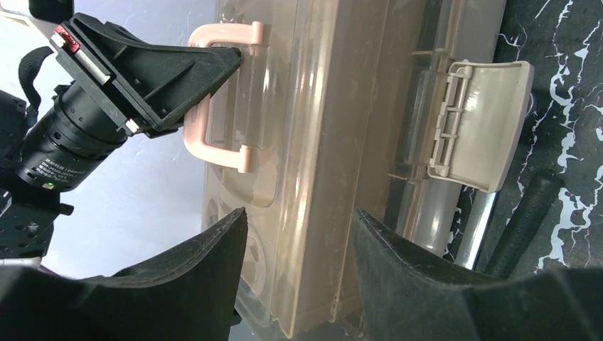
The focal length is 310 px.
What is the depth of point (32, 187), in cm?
26.3
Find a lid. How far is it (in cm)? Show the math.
Pixel: (484, 104)
Edge pixels: (464, 184), (494, 64)
Size in the image = sqrt((494 - 464)**2 + (184 - 64)**2) = 124 px
Real size ~ 8.5 cm
Distance = focal length * real size / size in the image = 310 * 8.5 / 124 = 21.2 cm
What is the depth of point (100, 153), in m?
0.261
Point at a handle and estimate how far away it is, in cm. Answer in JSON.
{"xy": [545, 185], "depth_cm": 26.6}
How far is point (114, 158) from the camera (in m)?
0.710
